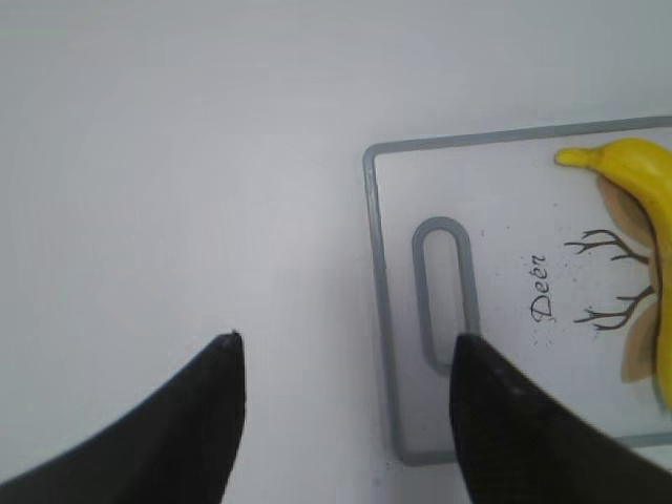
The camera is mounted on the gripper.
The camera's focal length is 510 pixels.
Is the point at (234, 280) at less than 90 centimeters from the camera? Yes.
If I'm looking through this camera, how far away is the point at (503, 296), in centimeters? 37.0
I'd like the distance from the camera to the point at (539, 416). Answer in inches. 3.3
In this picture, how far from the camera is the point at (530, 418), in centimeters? 8.4
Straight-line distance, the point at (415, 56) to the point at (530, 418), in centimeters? 34.5
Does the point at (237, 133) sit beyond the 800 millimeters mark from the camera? No.
